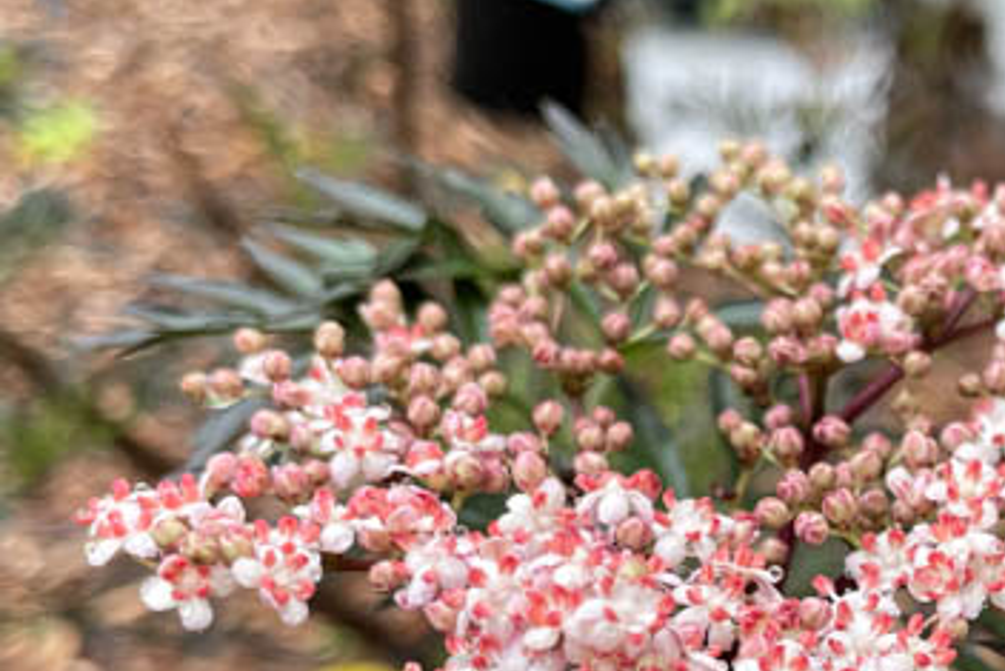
Distance from the reddish stem at (x=897, y=369) to the elderberry flower cluster at (x=706, y=575) (m)?
That's roughly 0.050 meters.
Between the surface at (x=78, y=401) and the surface at (x=452, y=432), what's the distance (m)?
About 0.187 meters apart.
The surface at (x=429, y=538) and the surface at (x=495, y=463): distance (m)?
0.016 meters or so.
Find the depth of the elderberry flower cluster at (x=706, y=575). In m, please.
About 0.256 meters.
Which is farther from the spot the photo was taken from, the surface at (x=429, y=538) or the surface at (x=78, y=401)?
The surface at (x=78, y=401) is further.
I'd like the distance from the camera to the reddish stem at (x=897, y=369). In m, please.
Its depth is about 0.291 meters.
Estimate how far from the lens the surface at (x=495, y=463) is. In m, please.
Roughly 0.269 meters from the viewpoint.
i need the depth for the surface at (x=452, y=432)
In m, please.
It's roughly 0.269 meters from the lens.
